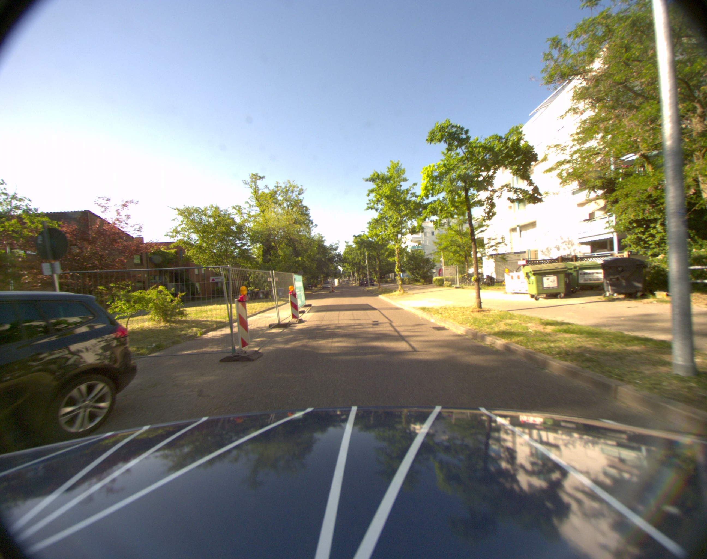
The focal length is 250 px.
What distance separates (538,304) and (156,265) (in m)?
37.9

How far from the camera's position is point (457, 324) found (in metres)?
7.53

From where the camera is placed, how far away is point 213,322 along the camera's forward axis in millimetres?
11191

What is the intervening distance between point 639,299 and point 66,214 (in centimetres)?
3661

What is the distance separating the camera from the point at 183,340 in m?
7.97

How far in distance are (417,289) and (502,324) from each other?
18177 millimetres

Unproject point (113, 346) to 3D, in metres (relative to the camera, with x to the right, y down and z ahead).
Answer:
(-3.08, 0.82, 3.16)

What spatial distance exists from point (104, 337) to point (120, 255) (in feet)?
18.5

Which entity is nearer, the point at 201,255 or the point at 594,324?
the point at 594,324

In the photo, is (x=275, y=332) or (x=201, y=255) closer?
(x=275, y=332)

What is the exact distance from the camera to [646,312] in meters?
6.90

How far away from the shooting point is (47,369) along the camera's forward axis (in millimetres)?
2465

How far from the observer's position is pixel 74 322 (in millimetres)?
2945

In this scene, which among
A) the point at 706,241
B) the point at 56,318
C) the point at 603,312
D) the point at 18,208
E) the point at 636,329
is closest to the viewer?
the point at 56,318

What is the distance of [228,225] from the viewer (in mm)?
24296

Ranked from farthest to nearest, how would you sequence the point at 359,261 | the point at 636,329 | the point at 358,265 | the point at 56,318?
the point at 358,265 → the point at 359,261 → the point at 636,329 → the point at 56,318

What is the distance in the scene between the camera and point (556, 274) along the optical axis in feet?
32.4

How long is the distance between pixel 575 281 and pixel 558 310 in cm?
409

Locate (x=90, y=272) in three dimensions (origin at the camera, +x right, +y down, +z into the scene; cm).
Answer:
(-785, -28, 736)

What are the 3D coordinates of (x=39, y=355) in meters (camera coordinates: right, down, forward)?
(-3.23, 0.75, 2.54)

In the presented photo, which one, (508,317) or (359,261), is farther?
(359,261)

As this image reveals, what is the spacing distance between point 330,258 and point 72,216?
4538cm

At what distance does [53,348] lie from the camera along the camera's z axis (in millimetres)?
2648
